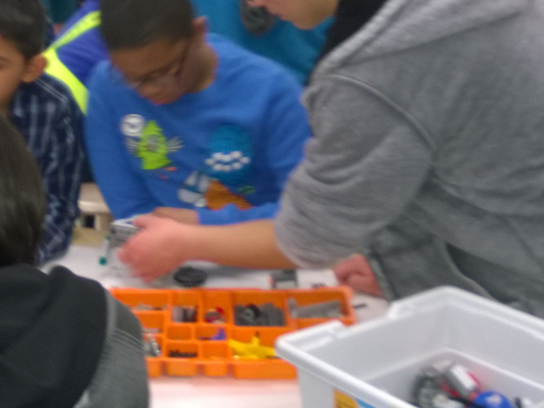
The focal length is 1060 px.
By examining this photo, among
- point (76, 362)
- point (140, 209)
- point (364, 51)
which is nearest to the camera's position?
point (76, 362)

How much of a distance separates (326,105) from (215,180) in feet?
2.73

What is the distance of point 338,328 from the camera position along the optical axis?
53.7 inches

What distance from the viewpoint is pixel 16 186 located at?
1136mm

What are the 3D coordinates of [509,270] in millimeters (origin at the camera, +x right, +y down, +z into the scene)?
(313, 88, 1503)

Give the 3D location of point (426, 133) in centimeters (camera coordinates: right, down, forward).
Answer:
(19, -9, 138)

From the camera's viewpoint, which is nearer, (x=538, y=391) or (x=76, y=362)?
(x=76, y=362)

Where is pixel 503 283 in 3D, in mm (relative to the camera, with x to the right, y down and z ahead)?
(310, 106, 1524)

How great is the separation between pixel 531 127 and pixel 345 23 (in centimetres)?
27

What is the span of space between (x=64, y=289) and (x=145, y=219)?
2.52 feet

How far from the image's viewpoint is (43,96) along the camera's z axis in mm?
2288

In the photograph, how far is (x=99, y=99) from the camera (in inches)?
87.3

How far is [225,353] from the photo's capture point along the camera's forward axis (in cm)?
154

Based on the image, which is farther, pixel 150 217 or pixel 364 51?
pixel 150 217

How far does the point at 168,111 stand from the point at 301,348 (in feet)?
3.12

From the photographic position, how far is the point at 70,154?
7.41 ft

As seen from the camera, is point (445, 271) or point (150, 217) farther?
point (150, 217)

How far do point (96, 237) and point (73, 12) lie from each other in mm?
1932

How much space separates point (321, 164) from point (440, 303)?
24cm

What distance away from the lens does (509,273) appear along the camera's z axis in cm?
151

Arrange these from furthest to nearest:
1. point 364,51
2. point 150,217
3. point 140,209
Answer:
point 140,209
point 150,217
point 364,51

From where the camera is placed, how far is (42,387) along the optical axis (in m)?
0.99

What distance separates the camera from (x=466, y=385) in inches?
54.2
